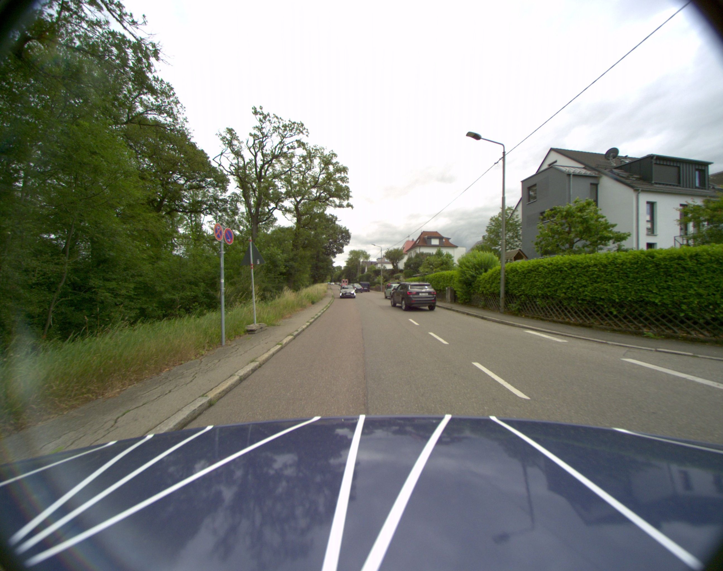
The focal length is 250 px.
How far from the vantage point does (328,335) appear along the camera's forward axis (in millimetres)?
8462

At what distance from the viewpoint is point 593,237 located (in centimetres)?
1081

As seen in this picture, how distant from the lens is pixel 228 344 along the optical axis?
676 cm

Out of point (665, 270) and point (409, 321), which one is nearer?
point (665, 270)

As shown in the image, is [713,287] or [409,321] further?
[409,321]

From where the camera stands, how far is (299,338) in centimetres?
806

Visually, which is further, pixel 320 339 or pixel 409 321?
pixel 409 321

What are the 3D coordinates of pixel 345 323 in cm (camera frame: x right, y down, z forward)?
(-75, 150, 1089)

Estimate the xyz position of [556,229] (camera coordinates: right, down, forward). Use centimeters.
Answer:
(873, -266, 1144)

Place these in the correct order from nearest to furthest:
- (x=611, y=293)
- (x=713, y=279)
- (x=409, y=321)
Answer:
(x=713, y=279), (x=611, y=293), (x=409, y=321)

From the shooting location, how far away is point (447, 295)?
1772cm

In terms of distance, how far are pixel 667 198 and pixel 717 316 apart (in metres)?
18.8

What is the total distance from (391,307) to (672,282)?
11977mm

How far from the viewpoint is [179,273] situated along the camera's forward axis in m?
19.7

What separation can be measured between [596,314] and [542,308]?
6.03ft

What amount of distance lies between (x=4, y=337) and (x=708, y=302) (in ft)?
53.4

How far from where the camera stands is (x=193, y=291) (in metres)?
18.9

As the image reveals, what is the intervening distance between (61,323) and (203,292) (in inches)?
357

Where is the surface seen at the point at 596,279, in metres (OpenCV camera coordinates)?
(7.24, -0.26, 7.87)

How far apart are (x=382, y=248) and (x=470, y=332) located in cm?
3714

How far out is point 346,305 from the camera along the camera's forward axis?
19.9 m

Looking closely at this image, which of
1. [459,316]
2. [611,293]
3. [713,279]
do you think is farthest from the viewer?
[459,316]

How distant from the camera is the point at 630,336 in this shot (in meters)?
7.15
